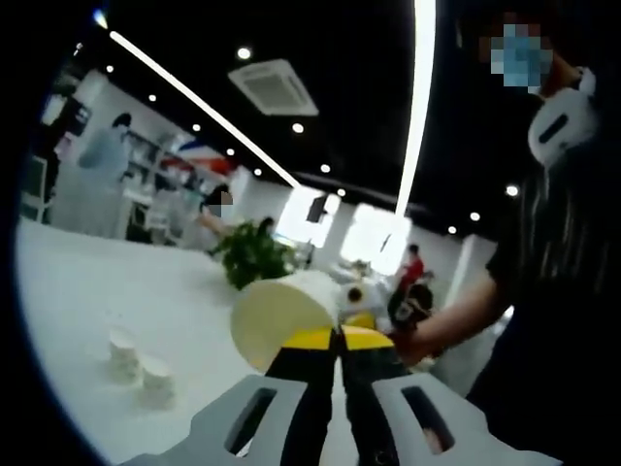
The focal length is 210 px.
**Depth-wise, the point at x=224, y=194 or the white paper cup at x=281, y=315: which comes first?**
the white paper cup at x=281, y=315

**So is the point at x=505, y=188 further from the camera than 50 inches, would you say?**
yes

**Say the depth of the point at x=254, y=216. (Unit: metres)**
6.072 metres

